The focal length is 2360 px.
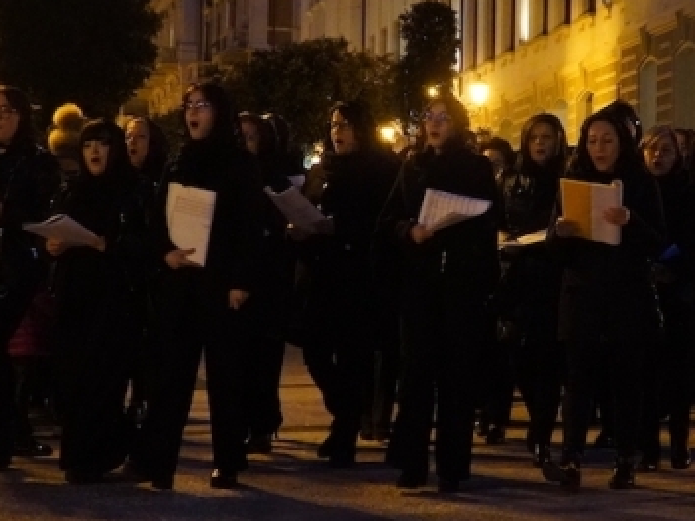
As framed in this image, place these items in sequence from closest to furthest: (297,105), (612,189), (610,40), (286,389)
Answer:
(612,189)
(286,389)
(610,40)
(297,105)

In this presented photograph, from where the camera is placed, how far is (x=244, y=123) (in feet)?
45.5

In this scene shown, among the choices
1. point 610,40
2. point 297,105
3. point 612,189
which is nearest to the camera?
point 612,189

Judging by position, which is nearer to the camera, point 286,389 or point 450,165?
point 450,165

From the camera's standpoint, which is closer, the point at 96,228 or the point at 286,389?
the point at 96,228

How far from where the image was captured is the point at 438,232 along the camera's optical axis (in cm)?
1120

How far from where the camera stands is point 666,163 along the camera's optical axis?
12643 millimetres

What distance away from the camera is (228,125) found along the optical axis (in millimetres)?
11539

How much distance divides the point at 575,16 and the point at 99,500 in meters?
32.9

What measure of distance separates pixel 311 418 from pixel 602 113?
16.7 feet

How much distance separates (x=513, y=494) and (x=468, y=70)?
135 feet

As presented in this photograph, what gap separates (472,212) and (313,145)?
38.9 meters

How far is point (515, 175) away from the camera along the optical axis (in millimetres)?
13241

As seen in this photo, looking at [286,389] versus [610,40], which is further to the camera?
[610,40]

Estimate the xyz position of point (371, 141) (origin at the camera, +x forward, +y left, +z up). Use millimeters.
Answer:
(13699, -137, 688)

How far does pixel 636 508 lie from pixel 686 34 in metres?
25.9

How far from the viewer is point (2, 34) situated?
71.1 m

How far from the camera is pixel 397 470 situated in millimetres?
12341

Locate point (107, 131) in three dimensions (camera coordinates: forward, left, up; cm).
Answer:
(1188, 120, 64)

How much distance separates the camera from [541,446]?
40.1ft

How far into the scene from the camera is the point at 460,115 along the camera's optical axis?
451 inches

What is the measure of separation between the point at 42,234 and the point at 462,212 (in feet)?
6.78

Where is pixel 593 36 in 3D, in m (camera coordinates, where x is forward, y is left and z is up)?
(41.46, -4.33, 3.95)
